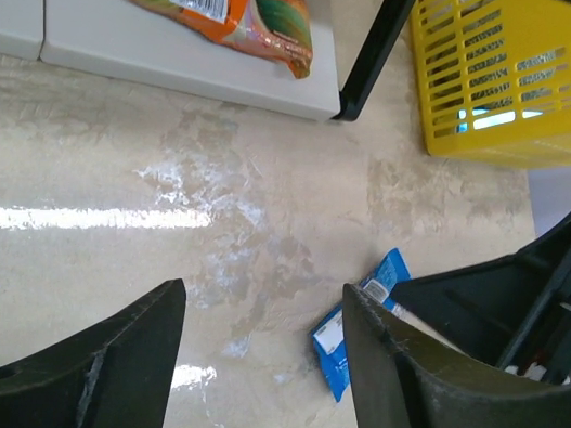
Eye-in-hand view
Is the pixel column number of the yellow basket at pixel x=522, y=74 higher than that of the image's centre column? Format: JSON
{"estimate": "yes"}
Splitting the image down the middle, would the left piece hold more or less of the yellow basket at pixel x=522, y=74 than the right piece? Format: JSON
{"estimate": "less"}
